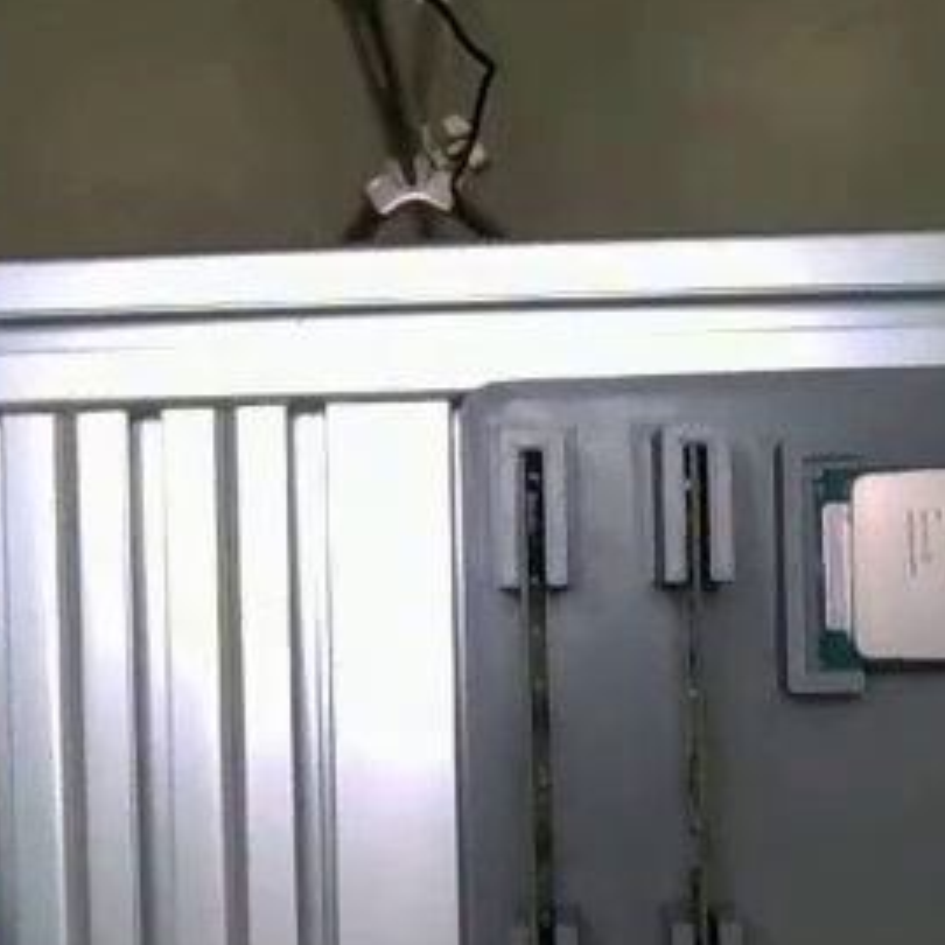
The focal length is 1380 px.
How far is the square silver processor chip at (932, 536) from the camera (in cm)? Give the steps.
True size ≈ 4.2 cm
Edge pixels: (932, 470), (932, 659)
Apparent size = 659 − 470 = 189 px
Depth = focal length × true size / apparent size = 1380 × 4.2 / 189 = 30.7 cm
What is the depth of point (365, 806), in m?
0.329
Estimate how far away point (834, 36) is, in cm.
116.3
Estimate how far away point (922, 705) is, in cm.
31.6
